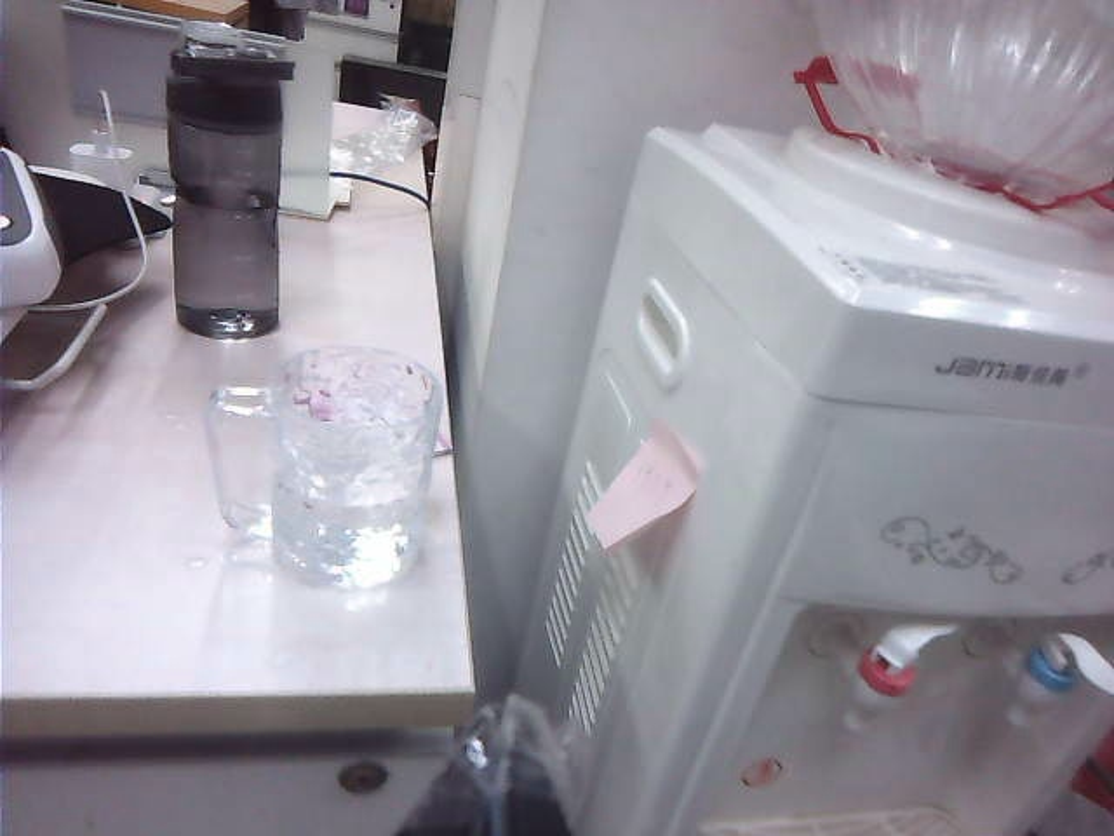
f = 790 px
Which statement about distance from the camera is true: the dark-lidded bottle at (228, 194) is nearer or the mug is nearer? the mug is nearer
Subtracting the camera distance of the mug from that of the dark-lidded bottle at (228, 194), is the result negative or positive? positive
